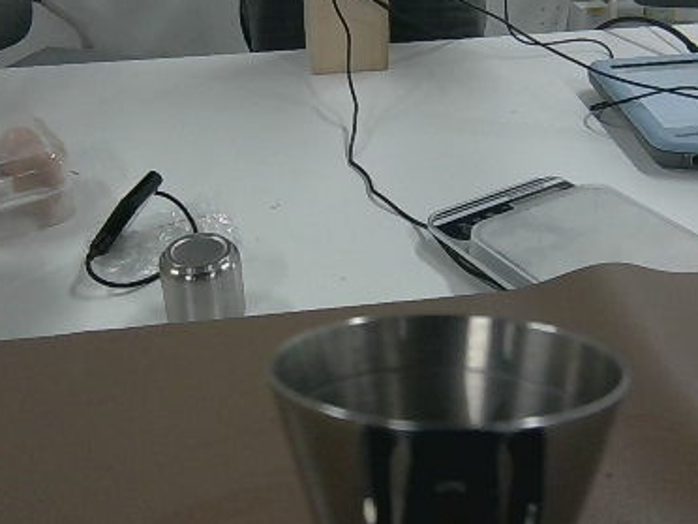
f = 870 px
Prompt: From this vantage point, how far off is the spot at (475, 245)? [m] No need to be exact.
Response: roughly 0.65 m

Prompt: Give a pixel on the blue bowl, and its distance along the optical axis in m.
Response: can't see any blue bowl

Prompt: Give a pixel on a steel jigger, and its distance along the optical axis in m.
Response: (449, 464), 0.18 m

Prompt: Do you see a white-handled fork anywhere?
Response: nope

